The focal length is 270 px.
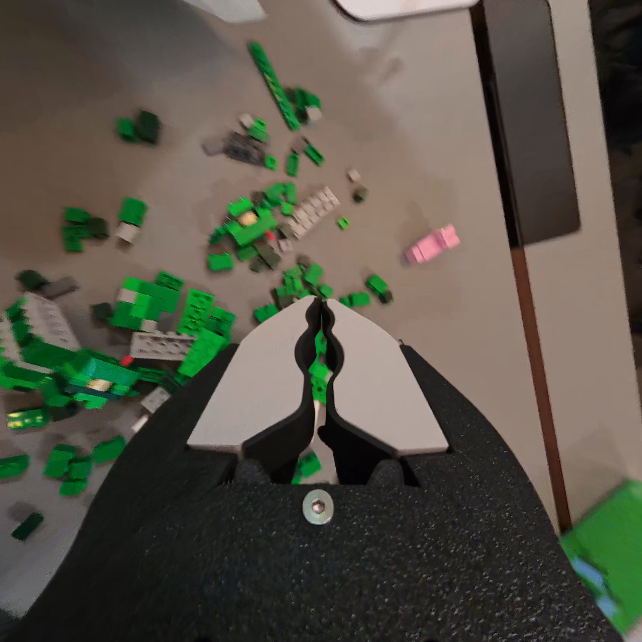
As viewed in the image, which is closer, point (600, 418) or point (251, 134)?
point (251, 134)

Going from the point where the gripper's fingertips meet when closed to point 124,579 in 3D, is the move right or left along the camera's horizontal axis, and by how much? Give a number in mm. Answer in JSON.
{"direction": "left", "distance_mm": 30}

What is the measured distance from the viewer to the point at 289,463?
20.4 cm

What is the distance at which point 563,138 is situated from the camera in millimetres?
302

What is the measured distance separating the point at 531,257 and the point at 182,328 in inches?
13.83

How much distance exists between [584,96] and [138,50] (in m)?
0.453

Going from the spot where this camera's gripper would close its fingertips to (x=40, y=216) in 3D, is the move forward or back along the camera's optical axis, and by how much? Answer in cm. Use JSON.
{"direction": "forward", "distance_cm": 2.6}

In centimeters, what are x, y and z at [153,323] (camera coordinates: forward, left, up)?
(18.0, 11.2, -0.1)

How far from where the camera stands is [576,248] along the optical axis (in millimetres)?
315

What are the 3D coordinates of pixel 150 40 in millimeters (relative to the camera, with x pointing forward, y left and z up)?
(184, 116, 192)

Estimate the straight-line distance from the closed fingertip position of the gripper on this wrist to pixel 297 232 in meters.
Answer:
0.093

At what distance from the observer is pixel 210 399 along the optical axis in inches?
2.92

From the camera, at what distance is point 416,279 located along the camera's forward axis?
0.827ft

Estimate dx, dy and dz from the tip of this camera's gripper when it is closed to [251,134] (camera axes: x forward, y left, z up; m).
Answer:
(0.058, 0.052, 0.130)

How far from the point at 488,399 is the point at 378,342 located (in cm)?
25.2

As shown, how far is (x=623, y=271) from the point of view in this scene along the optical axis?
1.466 meters

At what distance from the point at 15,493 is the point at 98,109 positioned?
25.0cm

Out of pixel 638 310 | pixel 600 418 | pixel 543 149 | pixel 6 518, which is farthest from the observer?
pixel 638 310

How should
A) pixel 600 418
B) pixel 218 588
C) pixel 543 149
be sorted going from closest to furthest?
pixel 218 588
pixel 543 149
pixel 600 418

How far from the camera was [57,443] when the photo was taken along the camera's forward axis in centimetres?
17.4

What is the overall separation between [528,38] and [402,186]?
22.9 centimetres

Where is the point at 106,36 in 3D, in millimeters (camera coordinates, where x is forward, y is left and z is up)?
(176, 141, 186)

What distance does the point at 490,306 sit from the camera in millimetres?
279

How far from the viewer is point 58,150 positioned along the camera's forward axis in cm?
17.1

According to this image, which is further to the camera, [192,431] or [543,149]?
[543,149]

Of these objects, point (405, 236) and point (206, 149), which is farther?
point (405, 236)

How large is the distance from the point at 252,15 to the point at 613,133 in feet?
6.519
